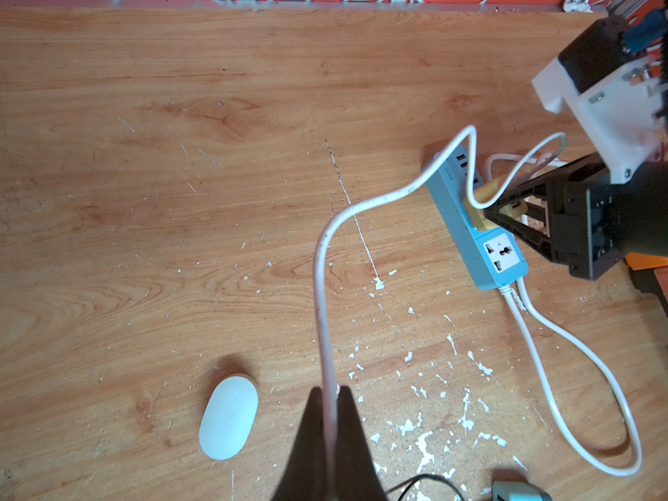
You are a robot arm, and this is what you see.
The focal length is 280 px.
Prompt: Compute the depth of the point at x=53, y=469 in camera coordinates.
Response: around 8.9 inches

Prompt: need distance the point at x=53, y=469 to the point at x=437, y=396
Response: around 13.5 inches

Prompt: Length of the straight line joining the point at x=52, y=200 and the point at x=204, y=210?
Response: around 5.6 inches

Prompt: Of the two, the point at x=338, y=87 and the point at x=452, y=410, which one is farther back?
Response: the point at x=338, y=87

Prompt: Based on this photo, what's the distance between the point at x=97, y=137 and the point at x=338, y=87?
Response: around 11.1 inches

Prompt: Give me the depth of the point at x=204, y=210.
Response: around 11.6 inches

